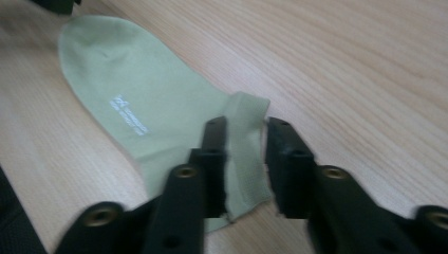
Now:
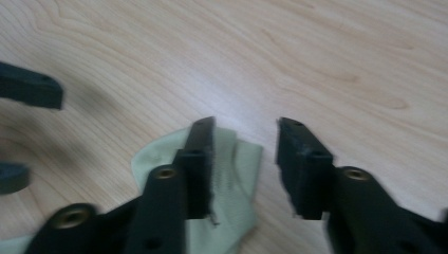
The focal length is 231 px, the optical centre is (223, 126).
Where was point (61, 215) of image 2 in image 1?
on the gripper
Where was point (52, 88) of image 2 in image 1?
moved
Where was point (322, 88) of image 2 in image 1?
out of view
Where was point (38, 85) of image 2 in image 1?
moved
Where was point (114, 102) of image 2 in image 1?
out of view
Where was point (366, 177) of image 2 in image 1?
on the gripper
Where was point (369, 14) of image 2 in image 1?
out of view
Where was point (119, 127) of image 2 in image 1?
out of view
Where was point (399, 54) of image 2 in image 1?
out of view
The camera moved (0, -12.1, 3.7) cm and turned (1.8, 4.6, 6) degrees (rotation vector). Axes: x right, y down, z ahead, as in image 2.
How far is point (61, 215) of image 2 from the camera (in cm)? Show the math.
In image 1: it moves with the camera, so can't triangulate
Depth by eye ≈ 5.6 cm
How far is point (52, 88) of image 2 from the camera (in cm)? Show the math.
In image 1: it moved, so can't triangulate
Depth by eye ≈ 14.2 cm
